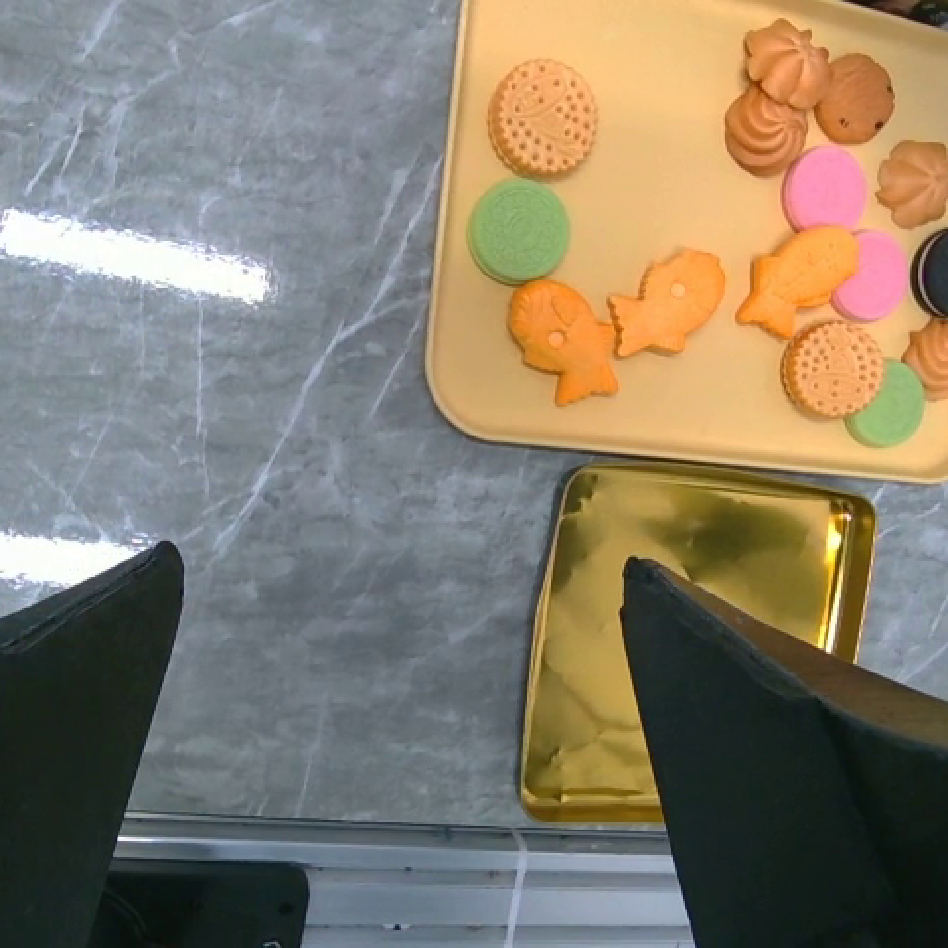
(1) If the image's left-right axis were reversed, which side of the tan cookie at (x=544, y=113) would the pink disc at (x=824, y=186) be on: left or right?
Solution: Left
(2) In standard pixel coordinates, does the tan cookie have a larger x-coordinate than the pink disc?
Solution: No
